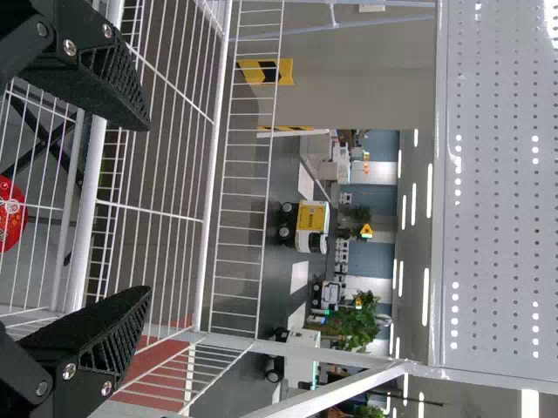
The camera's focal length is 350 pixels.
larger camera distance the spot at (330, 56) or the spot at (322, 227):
spot at (322, 227)
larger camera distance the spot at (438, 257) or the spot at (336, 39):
spot at (336, 39)
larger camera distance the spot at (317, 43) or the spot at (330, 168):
spot at (330, 168)
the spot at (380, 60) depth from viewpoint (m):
1.6
